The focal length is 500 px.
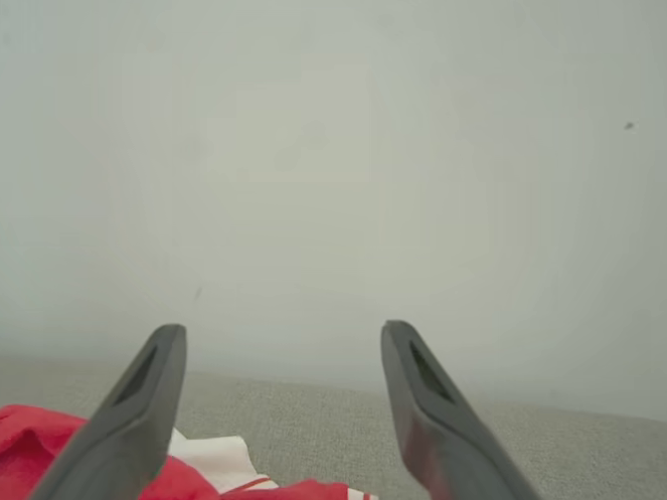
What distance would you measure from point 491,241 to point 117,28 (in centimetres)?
38.3

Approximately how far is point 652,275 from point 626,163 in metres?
0.109

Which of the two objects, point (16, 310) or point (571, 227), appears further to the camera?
point (16, 310)

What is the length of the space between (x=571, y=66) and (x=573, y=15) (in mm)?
37

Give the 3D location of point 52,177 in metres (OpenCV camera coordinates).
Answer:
(-0.279, -0.073, 0.489)

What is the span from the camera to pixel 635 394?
506 mm

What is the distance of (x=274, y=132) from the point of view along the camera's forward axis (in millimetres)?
462

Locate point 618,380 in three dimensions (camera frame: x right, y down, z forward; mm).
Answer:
(290, 133, 503)

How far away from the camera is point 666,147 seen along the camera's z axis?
441mm

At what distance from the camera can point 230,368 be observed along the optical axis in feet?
1.771

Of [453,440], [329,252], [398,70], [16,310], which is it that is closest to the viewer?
[453,440]

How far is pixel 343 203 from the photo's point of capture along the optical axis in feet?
1.559

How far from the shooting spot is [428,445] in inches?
3.19

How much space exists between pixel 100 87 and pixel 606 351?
546 mm

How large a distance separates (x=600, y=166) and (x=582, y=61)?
86 millimetres

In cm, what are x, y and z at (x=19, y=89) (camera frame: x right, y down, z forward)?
(-29.4, -15.1, 46.7)

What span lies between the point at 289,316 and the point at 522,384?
25.4 centimetres

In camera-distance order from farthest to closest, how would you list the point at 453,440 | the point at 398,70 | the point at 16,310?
the point at 16,310 > the point at 398,70 > the point at 453,440

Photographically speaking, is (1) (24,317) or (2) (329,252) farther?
(1) (24,317)

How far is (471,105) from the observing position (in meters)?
0.444

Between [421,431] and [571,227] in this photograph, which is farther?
[571,227]

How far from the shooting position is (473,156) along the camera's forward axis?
1.492ft

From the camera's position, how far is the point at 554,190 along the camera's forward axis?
18.03 inches
